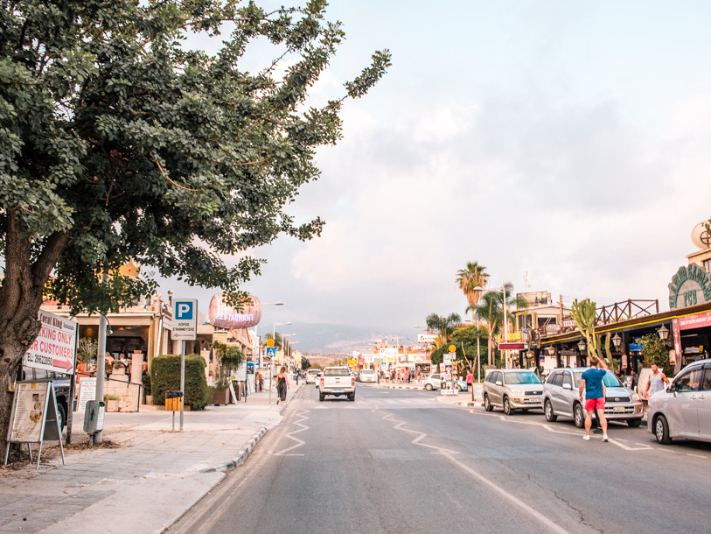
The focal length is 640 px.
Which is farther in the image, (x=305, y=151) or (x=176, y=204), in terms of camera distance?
(x=305, y=151)

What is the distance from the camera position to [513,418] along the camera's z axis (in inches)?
850

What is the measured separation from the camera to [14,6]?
9.01 m

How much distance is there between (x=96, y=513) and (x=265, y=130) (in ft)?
20.9

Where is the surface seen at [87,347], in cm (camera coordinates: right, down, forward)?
(-1248, 376, 3009)

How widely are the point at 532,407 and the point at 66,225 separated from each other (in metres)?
19.5

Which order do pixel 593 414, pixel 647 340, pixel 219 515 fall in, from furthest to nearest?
1. pixel 647 340
2. pixel 593 414
3. pixel 219 515

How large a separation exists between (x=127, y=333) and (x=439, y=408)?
52.5 feet

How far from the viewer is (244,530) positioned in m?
6.61

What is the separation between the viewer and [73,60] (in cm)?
801

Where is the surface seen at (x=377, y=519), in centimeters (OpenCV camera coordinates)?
(24, 278, 690)

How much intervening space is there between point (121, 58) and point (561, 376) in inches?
618

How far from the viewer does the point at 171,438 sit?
585 inches

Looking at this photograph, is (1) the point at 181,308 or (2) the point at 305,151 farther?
(1) the point at 181,308

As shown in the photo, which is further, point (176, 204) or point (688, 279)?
point (688, 279)

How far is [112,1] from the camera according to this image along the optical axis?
8918mm

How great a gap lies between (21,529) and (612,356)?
32277 mm

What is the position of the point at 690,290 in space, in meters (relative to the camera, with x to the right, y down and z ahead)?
(16.02, 1.12, 29.86)

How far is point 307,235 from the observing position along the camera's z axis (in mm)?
12133

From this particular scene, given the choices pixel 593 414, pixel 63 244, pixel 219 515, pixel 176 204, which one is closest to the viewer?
pixel 219 515

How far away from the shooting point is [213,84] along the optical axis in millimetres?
9870

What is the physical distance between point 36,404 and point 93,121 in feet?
14.6

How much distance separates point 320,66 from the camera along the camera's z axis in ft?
36.8
